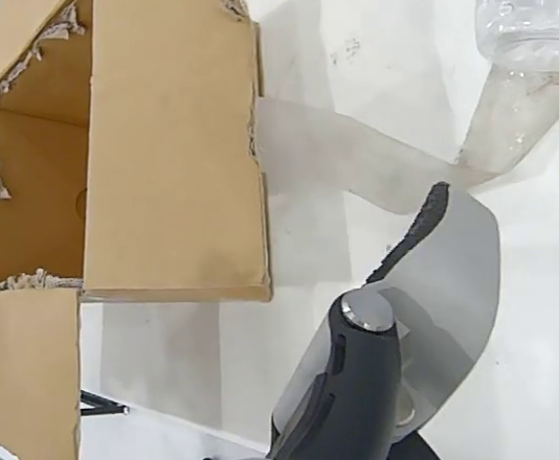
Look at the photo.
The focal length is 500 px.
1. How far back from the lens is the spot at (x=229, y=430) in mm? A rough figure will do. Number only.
434
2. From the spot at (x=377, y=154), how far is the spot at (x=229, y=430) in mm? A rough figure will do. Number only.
251
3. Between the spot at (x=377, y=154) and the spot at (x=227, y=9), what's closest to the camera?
spot at (x=227, y=9)
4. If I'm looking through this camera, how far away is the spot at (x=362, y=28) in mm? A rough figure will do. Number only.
368
